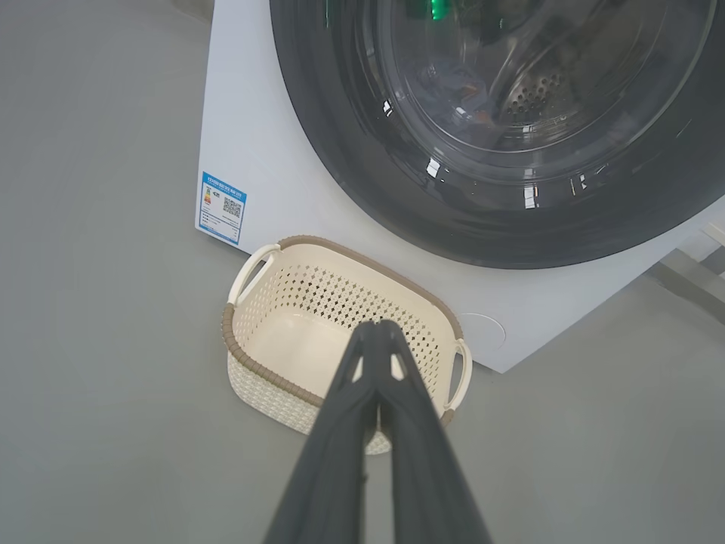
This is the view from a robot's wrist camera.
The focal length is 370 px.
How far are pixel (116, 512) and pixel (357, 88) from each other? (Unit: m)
0.471 m.
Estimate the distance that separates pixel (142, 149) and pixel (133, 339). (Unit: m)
0.394 m.
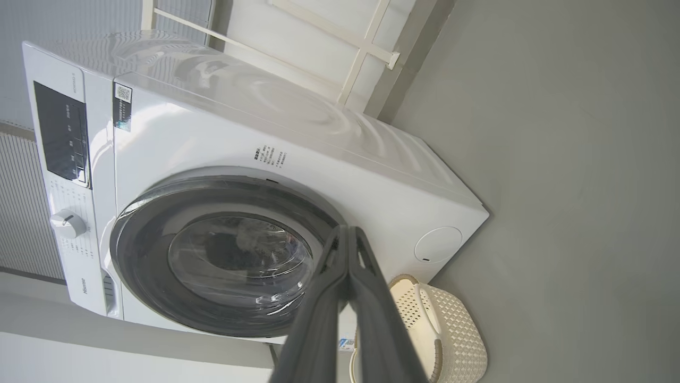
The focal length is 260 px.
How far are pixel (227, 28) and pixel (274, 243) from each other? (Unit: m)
0.904 m.
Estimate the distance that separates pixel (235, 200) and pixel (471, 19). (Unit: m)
0.916 m.
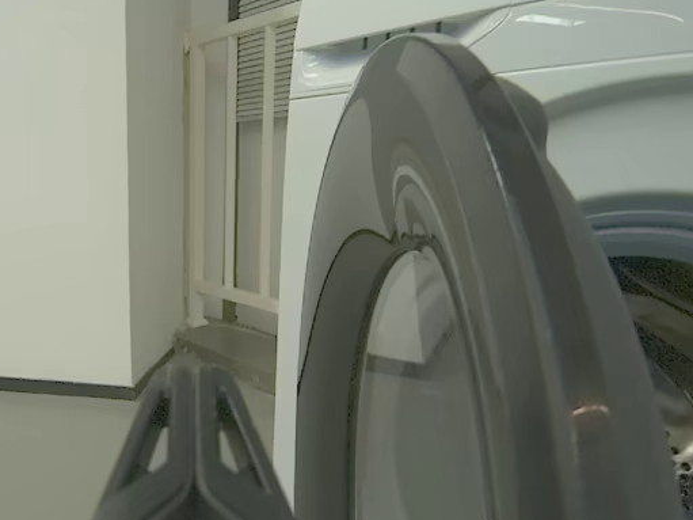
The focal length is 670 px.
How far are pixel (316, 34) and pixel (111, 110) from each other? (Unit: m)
1.140 m.
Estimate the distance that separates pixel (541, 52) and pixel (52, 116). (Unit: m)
1.395 m.
